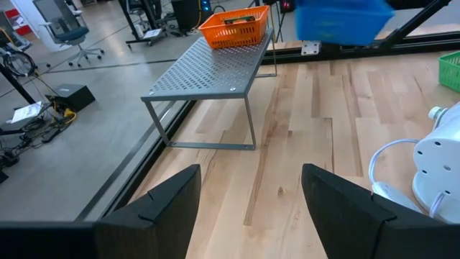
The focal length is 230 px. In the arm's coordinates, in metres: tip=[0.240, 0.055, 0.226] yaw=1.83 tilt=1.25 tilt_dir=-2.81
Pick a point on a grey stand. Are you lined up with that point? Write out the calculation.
Grey stand: pixel (211, 75)
Where the gripper would land if it went straight down: below the image
Offset right in the image ≈ -0.076 m
Offset up in the image ≈ 0.357 m
Image right, in the arm's axes = (cos(yaw), sin(yaw)) = (cos(1.83), sin(1.83)) = (-0.256, 0.967)
Image up, in the arm's axes = (-sin(yaw), cos(yaw)) = (-0.967, -0.256)
Move = offset right * image right + offset up * image up = -0.076 * (-0.256, 0.967) + 0.357 * (-0.967, -0.256) = (-0.326, -0.165) m
Target = tip + move = (0.240, 0.055) + (-0.326, -0.165) = (-0.086, -0.110) m
Distance to move = sqrt((-0.326)^2 + (-0.165)^2) = 0.365 m
Lined up (within 0.02 m)? 0.365 >= 0.02, so no
